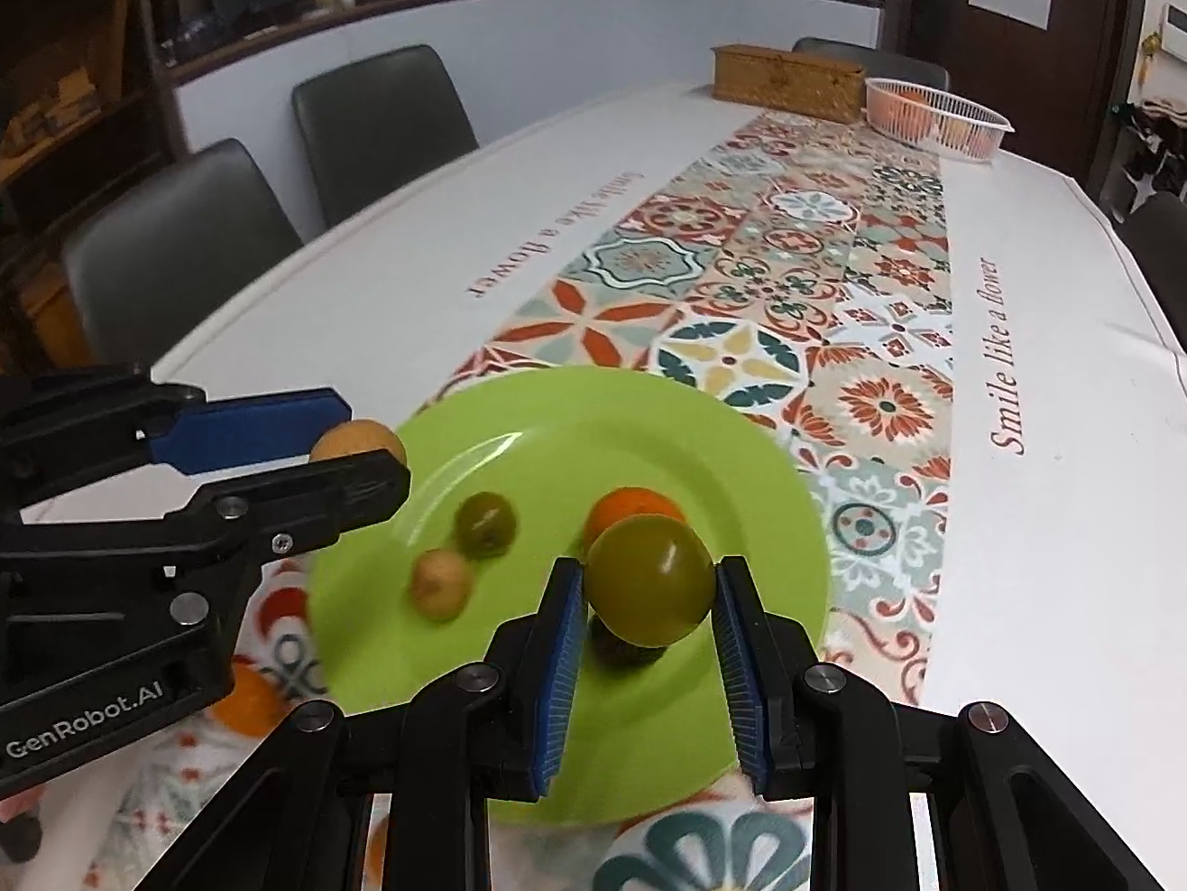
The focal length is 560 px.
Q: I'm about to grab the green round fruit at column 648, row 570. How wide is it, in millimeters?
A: ~25 mm
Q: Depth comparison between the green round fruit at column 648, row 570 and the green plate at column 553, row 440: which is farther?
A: The green plate
